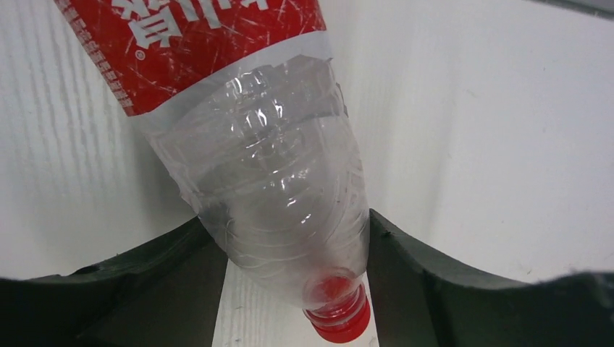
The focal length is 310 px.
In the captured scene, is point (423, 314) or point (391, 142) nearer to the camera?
point (423, 314)

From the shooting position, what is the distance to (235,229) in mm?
97

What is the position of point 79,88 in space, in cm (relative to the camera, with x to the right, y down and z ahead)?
(-8.6, -3.4, 11.8)

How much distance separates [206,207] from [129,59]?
45 millimetres

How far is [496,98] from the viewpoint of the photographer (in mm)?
194

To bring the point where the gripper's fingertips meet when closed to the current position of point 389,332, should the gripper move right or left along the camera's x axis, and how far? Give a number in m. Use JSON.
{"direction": "right", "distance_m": 0.030}

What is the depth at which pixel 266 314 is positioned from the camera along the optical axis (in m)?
0.183

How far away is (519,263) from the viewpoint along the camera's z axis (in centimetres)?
26.0

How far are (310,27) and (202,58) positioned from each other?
0.031 metres

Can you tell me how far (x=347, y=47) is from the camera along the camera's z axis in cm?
15.0

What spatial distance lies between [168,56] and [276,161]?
0.124 ft

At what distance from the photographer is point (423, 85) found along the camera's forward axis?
0.172 meters

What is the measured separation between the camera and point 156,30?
0.074 m

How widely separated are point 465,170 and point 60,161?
21.7 cm

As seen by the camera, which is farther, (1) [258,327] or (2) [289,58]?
(1) [258,327]

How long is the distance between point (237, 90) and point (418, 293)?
65mm

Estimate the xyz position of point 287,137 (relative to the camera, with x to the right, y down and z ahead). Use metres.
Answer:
(-0.005, -0.011, 0.087)

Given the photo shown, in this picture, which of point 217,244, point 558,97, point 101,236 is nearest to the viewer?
point 217,244

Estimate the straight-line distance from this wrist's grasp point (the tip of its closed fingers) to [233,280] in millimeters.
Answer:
54

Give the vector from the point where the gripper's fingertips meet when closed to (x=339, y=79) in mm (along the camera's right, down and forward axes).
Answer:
(22, -65, 4)

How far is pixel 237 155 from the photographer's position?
0.086m

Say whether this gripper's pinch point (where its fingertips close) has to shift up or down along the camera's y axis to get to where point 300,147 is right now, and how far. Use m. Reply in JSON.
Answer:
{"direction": "up", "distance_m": 0.026}

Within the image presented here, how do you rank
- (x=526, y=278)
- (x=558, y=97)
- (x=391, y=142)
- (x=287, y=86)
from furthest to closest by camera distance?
(x=526, y=278)
(x=558, y=97)
(x=391, y=142)
(x=287, y=86)

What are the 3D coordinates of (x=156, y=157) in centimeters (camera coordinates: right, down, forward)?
(-6.5, -0.9, 13.5)

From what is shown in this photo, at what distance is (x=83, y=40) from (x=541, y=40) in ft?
0.781

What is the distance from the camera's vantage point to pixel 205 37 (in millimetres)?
76

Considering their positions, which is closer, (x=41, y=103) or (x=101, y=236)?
(x=41, y=103)
